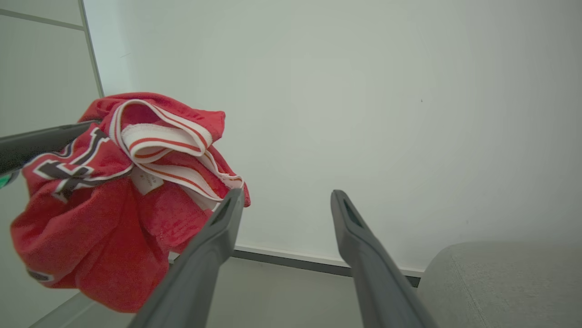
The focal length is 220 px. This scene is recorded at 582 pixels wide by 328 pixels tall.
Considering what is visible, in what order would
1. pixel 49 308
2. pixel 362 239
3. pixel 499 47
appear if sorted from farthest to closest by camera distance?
pixel 49 308
pixel 499 47
pixel 362 239

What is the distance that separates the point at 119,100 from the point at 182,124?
57mm

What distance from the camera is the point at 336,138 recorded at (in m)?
0.672

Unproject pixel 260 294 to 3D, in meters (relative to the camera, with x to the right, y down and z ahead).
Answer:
(-0.105, 0.396, 0.782)

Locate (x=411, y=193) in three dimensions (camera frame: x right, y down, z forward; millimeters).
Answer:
(357, 35, 654)

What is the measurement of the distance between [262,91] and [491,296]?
703mm

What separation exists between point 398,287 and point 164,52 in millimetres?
967

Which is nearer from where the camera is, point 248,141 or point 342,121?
point 342,121

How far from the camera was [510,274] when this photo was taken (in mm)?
319

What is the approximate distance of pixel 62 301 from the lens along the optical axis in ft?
2.145

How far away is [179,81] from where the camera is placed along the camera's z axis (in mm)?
780

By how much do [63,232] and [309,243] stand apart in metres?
0.750

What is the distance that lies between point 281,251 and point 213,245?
84.4 cm

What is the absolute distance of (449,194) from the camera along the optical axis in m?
0.621

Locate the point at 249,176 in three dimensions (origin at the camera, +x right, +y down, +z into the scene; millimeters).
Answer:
(-149, -20, 816)

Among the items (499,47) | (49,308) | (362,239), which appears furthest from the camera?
(49,308)

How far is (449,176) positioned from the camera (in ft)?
1.984

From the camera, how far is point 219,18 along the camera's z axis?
26.07 inches

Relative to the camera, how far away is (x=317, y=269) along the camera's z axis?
850 millimetres

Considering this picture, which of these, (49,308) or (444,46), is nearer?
(444,46)

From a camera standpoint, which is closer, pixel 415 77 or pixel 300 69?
pixel 415 77

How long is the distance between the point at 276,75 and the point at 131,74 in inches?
23.74

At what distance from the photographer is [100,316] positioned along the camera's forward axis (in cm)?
74.0
